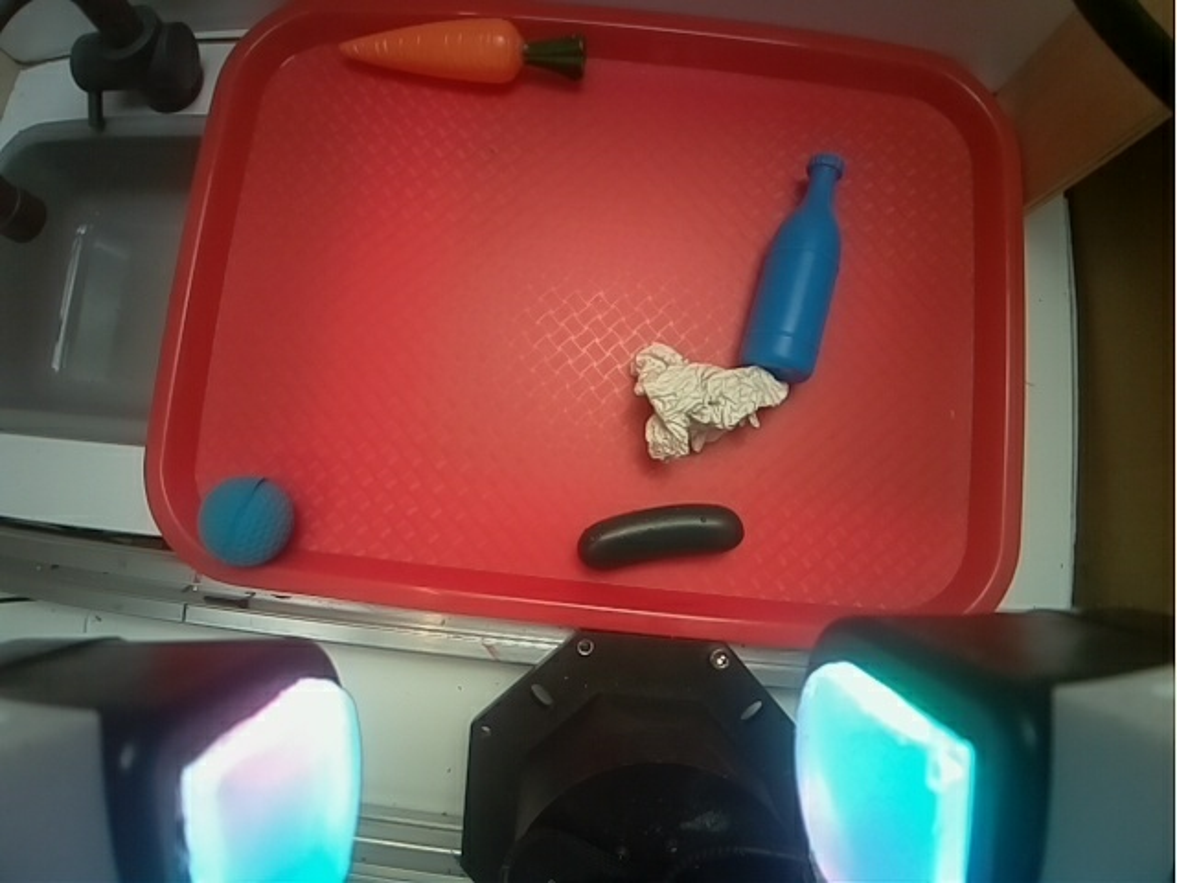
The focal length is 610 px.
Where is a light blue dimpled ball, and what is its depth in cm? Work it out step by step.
Pixel: (247, 519)
Opposite edges: (199, 522), (293, 522)
Apparent size = 293 − 199 = 94 px
Physical size ≈ 4.0 cm
Depth = focal length × physical size ÷ apparent size = 610 × 4.0 ÷ 94 = 26.0 cm
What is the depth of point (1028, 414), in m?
0.29
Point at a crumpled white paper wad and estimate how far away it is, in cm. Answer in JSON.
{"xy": [701, 394], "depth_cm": 25.6}
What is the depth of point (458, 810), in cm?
27.5
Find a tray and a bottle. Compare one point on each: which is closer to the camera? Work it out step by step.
Tray: at (460, 278), depth ≈ 29.7 cm
Bottle: at (799, 282), depth ≈ 26.5 cm
Comparison: 26.5 < 29.7
Closer to the camera: bottle
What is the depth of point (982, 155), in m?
0.29
